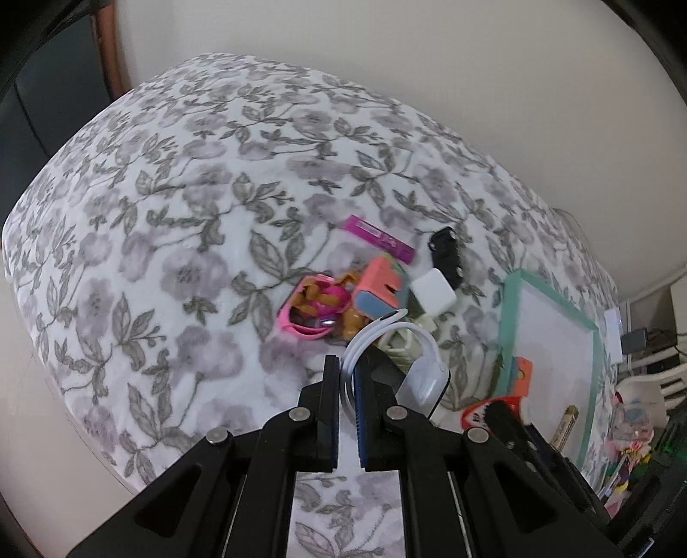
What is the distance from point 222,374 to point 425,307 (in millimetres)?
187

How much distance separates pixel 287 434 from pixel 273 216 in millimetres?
236

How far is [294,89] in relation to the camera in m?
0.36

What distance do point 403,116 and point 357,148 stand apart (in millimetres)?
154

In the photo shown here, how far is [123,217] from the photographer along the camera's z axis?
226 millimetres

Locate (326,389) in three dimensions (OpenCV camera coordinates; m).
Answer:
(-0.006, 0.035, 0.095)

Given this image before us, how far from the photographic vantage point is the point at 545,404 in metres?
0.24

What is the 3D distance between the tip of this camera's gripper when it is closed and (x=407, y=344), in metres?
0.09

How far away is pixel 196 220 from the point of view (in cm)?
24.3

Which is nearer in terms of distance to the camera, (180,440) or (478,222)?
(180,440)

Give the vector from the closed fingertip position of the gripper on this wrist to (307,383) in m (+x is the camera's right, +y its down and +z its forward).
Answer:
(-0.029, 0.040, 0.081)

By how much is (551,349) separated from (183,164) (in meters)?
0.55

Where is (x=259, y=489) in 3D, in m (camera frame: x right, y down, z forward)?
(-0.020, 0.046, 0.048)

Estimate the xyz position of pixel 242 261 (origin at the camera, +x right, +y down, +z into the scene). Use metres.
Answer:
(-0.095, -0.032, 0.238)

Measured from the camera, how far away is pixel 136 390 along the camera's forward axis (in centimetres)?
17.5

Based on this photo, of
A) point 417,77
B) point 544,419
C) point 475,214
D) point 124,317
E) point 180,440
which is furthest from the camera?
point 417,77

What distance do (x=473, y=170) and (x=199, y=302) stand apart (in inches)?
17.02

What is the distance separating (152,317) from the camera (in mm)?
201

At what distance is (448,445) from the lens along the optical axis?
66 mm

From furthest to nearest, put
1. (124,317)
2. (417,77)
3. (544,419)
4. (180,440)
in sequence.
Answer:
(417,77), (544,419), (124,317), (180,440)

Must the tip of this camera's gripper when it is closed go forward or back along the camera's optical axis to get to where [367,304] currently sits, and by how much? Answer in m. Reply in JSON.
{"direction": "forward", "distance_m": 0.055}

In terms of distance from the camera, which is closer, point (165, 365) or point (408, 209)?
point (165, 365)

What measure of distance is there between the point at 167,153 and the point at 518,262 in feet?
1.68

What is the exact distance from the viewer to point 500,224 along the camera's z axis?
0.32 metres

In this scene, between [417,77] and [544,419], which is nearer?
[544,419]

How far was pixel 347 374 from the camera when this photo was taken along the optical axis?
0.11m

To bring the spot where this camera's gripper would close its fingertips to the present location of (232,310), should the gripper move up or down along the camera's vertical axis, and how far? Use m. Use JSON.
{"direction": "up", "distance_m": 0.021}
